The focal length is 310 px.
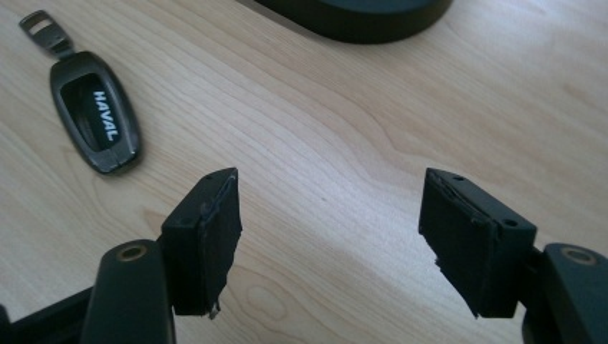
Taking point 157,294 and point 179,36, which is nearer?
point 157,294

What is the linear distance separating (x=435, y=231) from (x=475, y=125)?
0.142 meters

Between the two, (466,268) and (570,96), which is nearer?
(466,268)

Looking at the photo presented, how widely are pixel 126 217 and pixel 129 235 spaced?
12mm

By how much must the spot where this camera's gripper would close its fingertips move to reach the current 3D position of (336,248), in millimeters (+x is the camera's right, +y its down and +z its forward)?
(10, 38, 68)

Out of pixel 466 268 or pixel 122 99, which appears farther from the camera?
pixel 122 99

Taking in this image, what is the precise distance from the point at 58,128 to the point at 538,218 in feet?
1.014

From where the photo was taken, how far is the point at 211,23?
0.230 m

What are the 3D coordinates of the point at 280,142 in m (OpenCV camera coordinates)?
(-0.015, -0.019, 0.200)

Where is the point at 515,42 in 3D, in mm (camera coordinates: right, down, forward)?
(153, -93, 223)

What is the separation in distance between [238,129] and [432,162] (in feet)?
0.412

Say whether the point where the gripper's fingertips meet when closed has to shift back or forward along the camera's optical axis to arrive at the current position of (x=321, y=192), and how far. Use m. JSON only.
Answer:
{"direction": "forward", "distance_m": 0.078}

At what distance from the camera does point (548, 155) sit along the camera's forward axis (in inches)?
7.76

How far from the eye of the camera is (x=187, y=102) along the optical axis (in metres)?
0.210

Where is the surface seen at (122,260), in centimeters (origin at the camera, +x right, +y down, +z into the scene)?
(-3.7, 1.8, 6.4)

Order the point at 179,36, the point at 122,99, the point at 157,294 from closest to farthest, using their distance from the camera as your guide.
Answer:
the point at 157,294, the point at 122,99, the point at 179,36

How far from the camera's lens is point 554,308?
5.6 cm

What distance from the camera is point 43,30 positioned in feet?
0.726

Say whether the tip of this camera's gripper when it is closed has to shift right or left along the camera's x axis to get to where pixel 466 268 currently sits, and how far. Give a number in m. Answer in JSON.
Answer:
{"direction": "right", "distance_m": 0.032}

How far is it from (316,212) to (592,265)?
0.445 feet

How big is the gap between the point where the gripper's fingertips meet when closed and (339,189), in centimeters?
8.0

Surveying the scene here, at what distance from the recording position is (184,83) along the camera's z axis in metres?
0.214

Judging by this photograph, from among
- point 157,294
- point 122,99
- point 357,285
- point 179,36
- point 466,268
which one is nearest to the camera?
point 157,294

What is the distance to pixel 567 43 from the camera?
222mm

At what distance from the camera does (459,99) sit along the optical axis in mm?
209

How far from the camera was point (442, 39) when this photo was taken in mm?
224

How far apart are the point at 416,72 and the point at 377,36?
37 millimetres
